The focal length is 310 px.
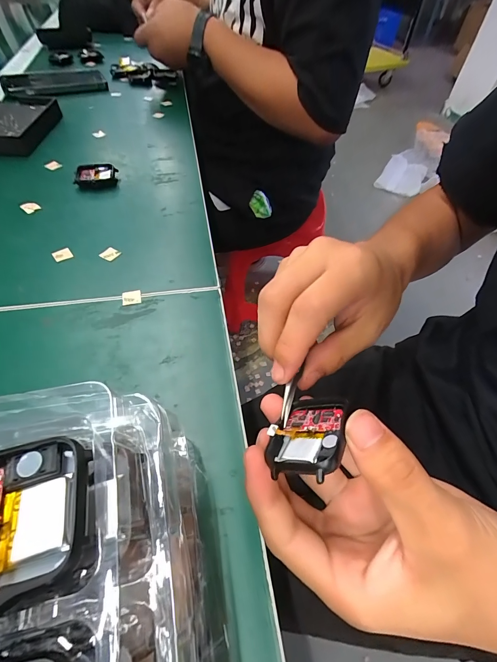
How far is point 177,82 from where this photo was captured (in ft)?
1.91

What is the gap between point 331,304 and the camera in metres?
0.16

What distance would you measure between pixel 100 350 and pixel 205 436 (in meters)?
0.10

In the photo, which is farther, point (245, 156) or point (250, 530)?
point (245, 156)

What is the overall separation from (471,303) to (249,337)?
0.66 metres

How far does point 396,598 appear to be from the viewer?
130mm

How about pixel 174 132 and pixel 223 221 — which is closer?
pixel 174 132

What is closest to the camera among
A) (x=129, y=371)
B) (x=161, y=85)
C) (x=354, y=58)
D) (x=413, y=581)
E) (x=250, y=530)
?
(x=413, y=581)

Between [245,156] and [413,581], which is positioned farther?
[245,156]

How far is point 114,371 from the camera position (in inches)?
8.82

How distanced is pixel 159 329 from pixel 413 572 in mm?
208

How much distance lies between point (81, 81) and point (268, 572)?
2.479 ft

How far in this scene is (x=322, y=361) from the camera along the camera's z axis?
18.8 centimetres

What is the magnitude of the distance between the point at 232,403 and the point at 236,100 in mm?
619

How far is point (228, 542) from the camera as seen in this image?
0.17m

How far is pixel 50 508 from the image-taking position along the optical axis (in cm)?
8.8

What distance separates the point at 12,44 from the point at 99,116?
5.135ft

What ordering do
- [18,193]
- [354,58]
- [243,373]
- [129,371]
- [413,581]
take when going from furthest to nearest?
[243,373] → [354,58] → [18,193] → [129,371] → [413,581]

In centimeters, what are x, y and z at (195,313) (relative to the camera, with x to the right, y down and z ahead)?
(-4.4, -1.5, 26.0)

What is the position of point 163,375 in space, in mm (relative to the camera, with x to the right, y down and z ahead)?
(-61, 32, 225)

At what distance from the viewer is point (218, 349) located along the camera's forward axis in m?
0.24

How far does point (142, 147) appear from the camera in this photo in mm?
428

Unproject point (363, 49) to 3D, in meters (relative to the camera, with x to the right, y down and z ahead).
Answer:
(0.156, -0.384, 0.427)
